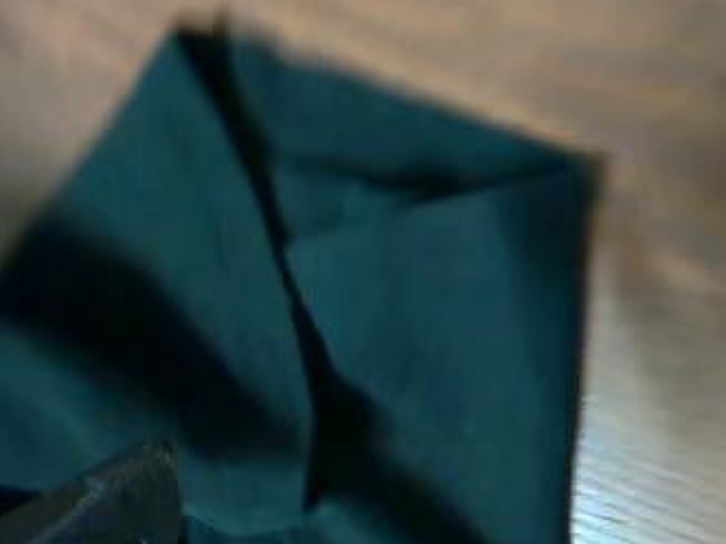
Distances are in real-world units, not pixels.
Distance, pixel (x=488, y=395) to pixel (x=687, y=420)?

approx. 5.4 cm

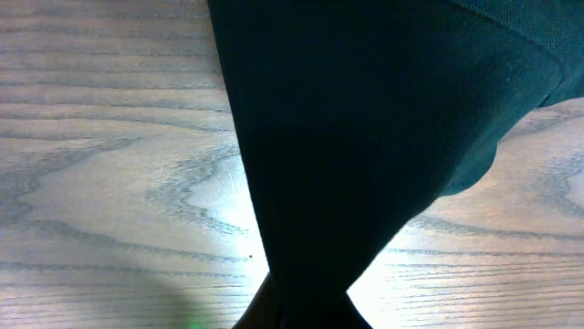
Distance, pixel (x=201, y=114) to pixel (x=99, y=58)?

approx. 4.8 cm

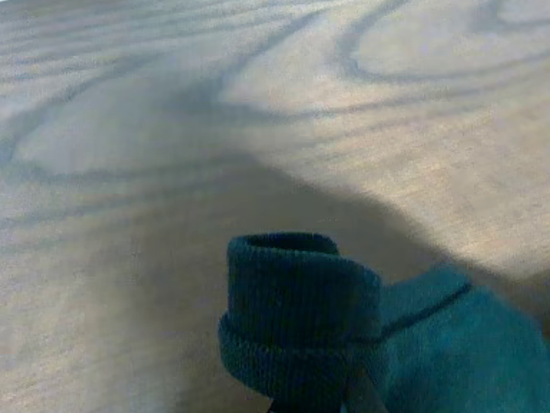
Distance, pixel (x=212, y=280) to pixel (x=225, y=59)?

approx. 13.4 cm

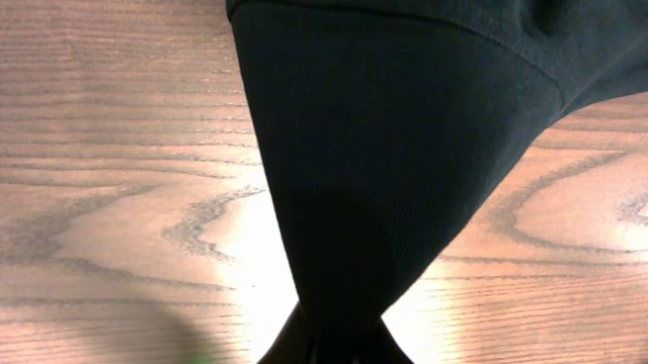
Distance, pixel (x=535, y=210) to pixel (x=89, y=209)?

approx. 28.5 cm

